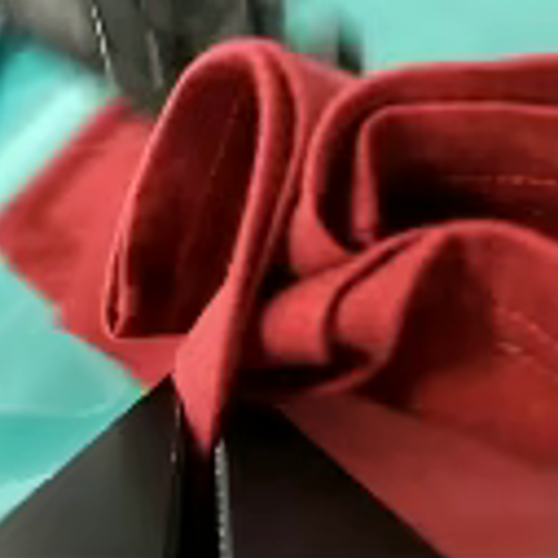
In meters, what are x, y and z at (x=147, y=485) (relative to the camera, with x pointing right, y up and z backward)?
(-0.016, -0.025, -0.123)

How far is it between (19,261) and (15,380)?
7.2 cm

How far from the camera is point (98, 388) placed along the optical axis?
22.16 inches

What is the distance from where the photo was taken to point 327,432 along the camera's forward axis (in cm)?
21.7

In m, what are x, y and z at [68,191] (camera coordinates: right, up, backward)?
(-0.126, 0.053, -0.595)

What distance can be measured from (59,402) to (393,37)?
10.76 inches

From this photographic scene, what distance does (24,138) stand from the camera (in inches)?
24.79

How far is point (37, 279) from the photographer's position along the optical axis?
59.1 cm

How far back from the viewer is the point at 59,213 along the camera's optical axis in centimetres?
59.5

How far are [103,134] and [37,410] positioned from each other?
0.551ft

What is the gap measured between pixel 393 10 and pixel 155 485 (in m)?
0.46

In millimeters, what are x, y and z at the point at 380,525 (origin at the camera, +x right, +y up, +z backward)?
(11, -28, -117)

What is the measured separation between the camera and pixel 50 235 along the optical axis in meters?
0.59

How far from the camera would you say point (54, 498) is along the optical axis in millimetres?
118

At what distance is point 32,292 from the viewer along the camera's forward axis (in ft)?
1.95

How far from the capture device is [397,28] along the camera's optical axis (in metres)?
0.54
